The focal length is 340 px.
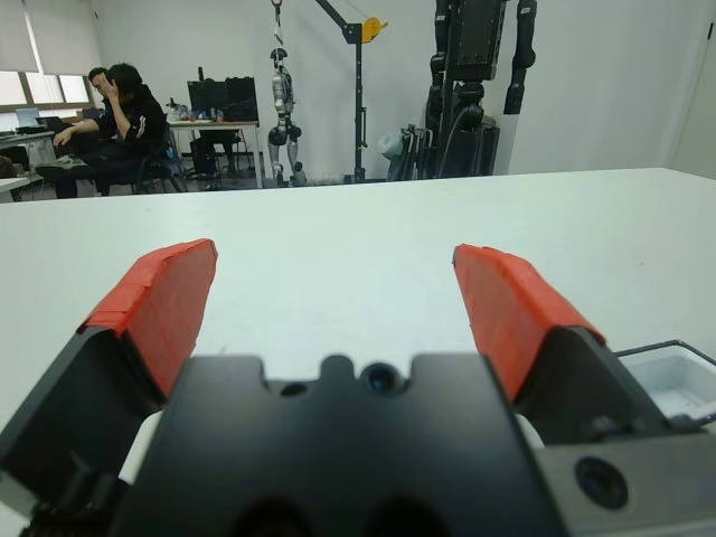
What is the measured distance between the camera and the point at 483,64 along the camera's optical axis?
1.560 m

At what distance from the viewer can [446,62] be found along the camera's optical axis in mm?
1620

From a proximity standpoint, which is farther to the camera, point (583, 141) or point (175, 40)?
point (175, 40)

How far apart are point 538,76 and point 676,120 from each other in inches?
45.12

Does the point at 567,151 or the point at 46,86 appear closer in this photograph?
the point at 567,151

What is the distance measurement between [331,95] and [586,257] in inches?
114.48

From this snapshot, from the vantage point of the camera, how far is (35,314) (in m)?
0.274

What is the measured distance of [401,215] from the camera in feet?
1.732

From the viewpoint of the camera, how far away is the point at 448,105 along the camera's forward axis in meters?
1.762

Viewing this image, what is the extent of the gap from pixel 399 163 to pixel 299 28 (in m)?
1.315

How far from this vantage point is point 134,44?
3.368 metres

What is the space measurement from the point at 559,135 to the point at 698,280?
2.831 meters

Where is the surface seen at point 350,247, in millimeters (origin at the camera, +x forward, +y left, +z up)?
(408, -17, 41)

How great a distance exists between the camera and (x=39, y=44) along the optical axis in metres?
3.287

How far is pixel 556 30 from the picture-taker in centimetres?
226.4

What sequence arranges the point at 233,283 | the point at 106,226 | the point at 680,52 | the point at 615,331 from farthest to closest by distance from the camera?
the point at 680,52 > the point at 106,226 > the point at 233,283 > the point at 615,331

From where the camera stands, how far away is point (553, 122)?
2.514 metres

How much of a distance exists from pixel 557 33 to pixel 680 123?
3.994 ft

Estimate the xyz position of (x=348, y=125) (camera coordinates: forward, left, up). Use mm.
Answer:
(2911, -103, 1344)

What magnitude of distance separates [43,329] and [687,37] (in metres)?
3.780

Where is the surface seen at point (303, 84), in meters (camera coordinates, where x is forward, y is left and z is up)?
(2.793, 0.273, 1.634)

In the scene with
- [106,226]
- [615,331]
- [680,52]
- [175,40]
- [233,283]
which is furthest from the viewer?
[175,40]

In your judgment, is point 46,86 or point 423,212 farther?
point 46,86
